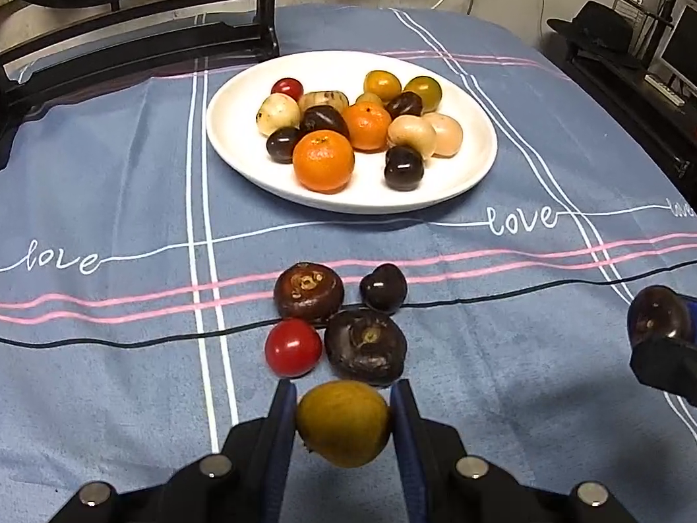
Input: A list sorted from nearest to farthest from the camera puts the small dark glossy fruit at column 383, row 289 before the yellow-green fruit at column 343, row 420. Is that order wrong or correct?
A. wrong
B. correct
Output: A. wrong
Input: Which of the small dark glossy fruit at column 383, row 289 or the yellow-green fruit at column 343, row 420 survives longer if the picture is cropped upward from its bottom?
A. the small dark glossy fruit
B. the yellow-green fruit
Output: A. the small dark glossy fruit
